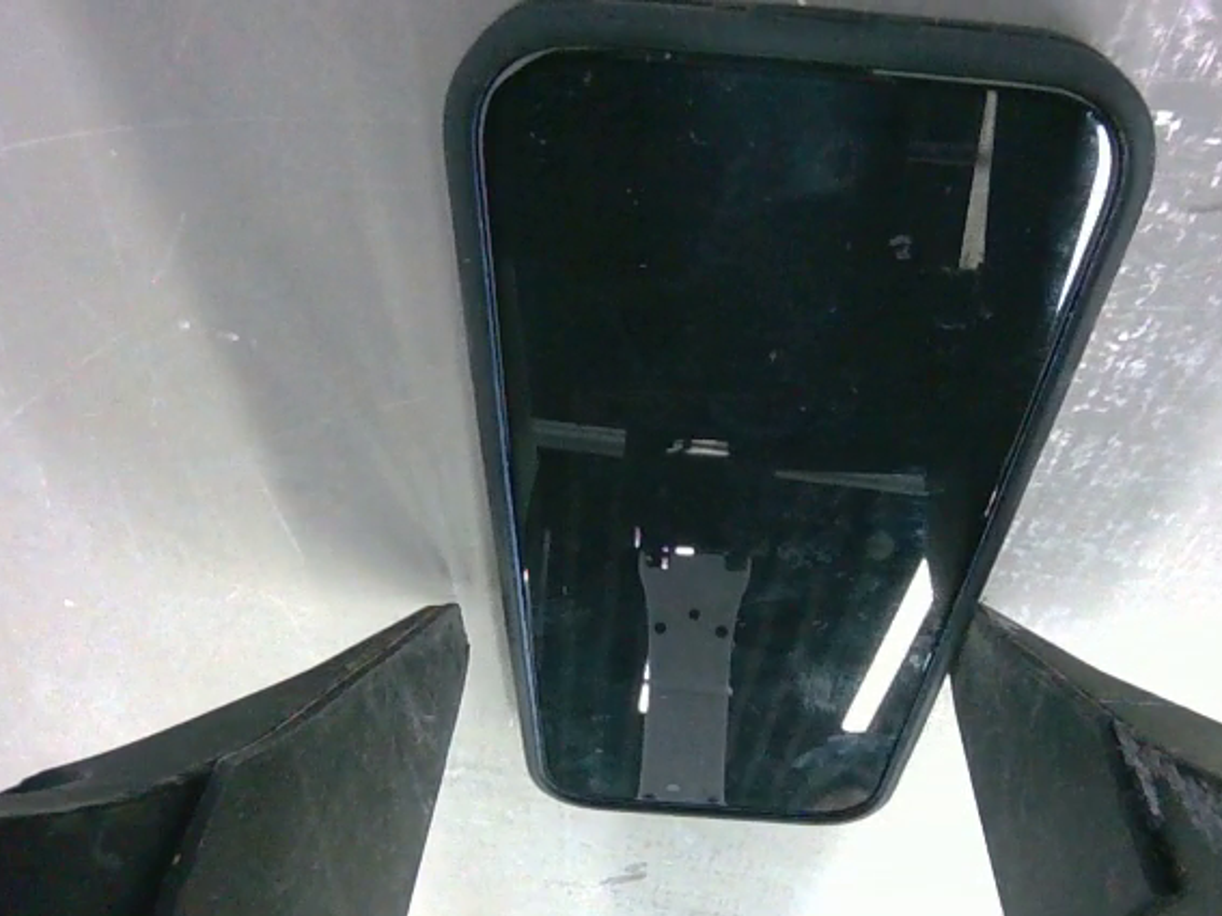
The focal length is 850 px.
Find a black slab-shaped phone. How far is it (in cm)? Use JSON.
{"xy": [787, 257], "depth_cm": 10.0}
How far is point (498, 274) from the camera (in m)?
0.104
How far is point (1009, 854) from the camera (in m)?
0.119
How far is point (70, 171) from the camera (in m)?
0.104
